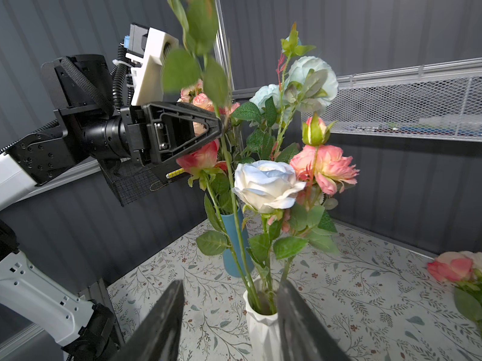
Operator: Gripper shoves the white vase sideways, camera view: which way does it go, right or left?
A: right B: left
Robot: A
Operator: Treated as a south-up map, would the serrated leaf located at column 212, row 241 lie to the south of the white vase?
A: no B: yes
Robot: B
